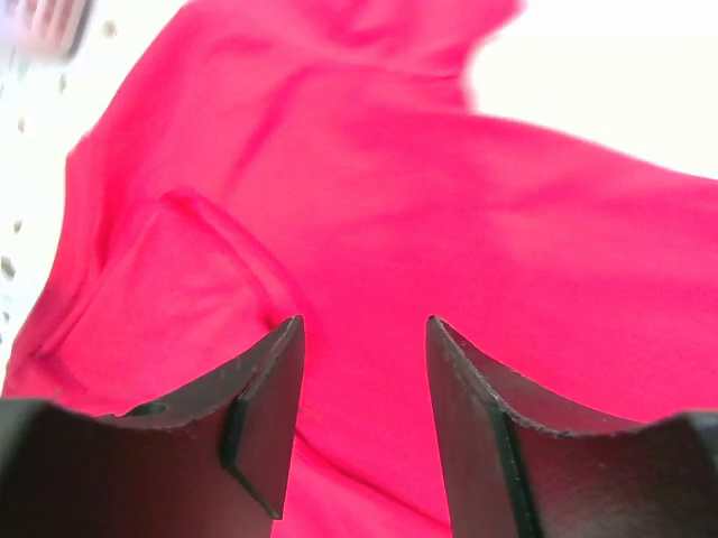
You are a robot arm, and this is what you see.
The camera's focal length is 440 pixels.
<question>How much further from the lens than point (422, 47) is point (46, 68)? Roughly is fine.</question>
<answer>The depth of point (46, 68) exceeds that of point (422, 47) by 8 cm.</answer>
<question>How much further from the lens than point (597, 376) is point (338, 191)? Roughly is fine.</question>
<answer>The depth of point (338, 191) exceeds that of point (597, 376) by 5 cm.</answer>
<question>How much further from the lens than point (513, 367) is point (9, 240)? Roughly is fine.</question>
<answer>The depth of point (9, 240) exceeds that of point (513, 367) by 11 cm.</answer>
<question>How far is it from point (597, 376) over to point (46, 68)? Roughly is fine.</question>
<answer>As the crow flies, point (597, 376) to point (46, 68) is 46 cm.</answer>
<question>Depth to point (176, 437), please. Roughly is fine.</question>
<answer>Measured from the camera, point (176, 437) is 5 cm away.</answer>
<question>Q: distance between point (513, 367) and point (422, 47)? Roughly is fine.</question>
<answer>From point (513, 367) to point (422, 47) it is 20 cm.</answer>
